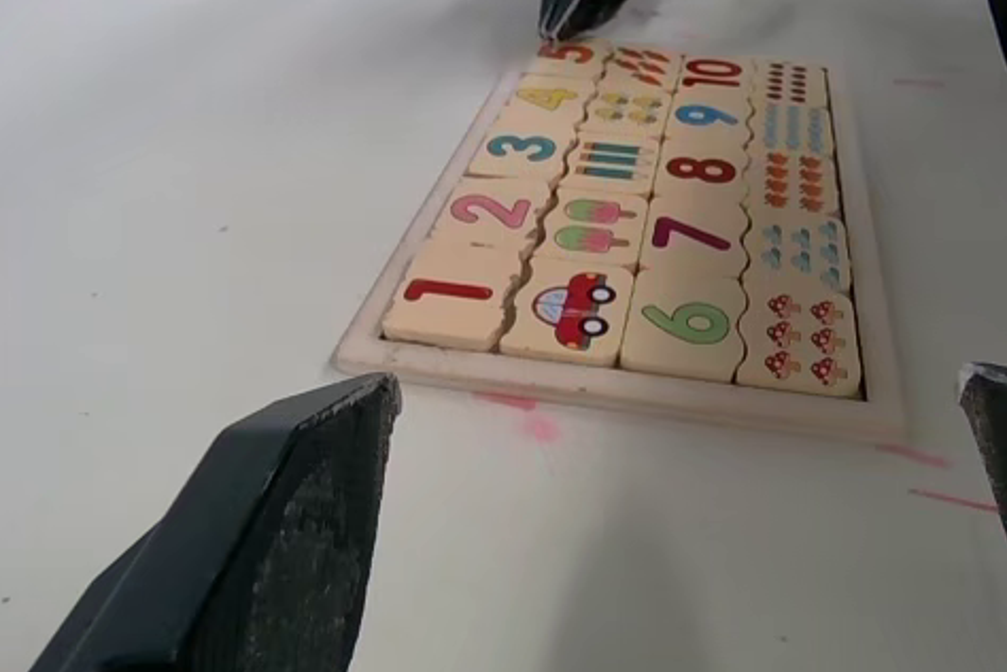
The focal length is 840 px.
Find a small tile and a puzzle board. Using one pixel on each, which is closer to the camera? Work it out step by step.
Small tile: pixel (572, 305), depth ≈ 21.0 cm
Puzzle board: pixel (642, 237), depth ≈ 23.5 cm
Compare the depths: 21.0 < 23.5
Closer to the camera: small tile
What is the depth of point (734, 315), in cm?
20.9
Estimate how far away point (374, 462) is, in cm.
9.3
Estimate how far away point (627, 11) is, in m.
0.378
